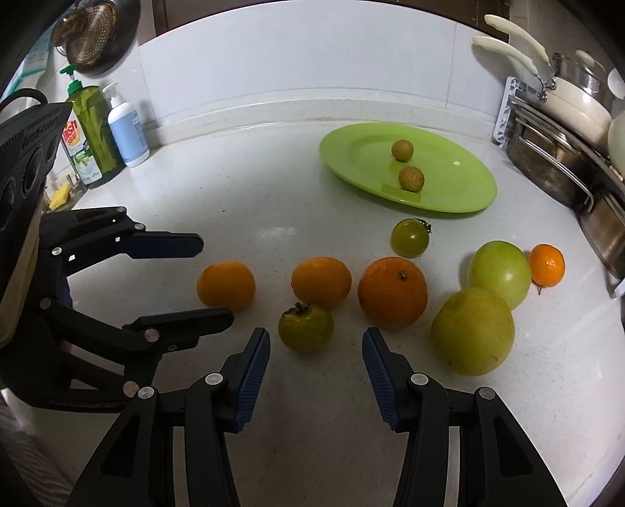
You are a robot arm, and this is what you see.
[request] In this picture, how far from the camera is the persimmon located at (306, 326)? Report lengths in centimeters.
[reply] From the viewpoint of this photo, the persimmon located at (306, 326) is 11.9 centimeters away.
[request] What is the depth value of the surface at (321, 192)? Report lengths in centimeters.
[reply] The surface at (321, 192) lies at roughly 23.0 centimeters from the camera.
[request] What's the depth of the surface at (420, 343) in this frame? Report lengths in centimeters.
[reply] The surface at (420, 343) lies at roughly 13.3 centimeters from the camera.
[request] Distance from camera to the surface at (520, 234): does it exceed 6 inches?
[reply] Yes.
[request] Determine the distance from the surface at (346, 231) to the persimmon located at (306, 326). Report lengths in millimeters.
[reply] The straight-line distance between the surface at (346, 231) and the persimmon located at (306, 326) is 101 millimeters.
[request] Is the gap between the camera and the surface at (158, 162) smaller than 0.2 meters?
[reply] No.
